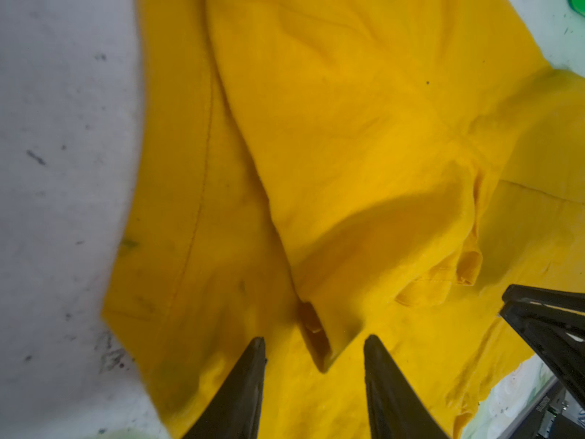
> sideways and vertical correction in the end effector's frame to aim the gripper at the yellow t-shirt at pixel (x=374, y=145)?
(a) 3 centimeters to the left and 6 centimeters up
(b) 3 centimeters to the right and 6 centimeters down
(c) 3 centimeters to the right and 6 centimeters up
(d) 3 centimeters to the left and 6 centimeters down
(c) 3 centimeters to the right and 6 centimeters up
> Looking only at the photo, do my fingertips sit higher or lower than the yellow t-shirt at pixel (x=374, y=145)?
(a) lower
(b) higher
(a) lower
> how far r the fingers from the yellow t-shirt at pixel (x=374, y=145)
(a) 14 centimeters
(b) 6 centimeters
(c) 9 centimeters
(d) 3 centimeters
(c) 9 centimeters
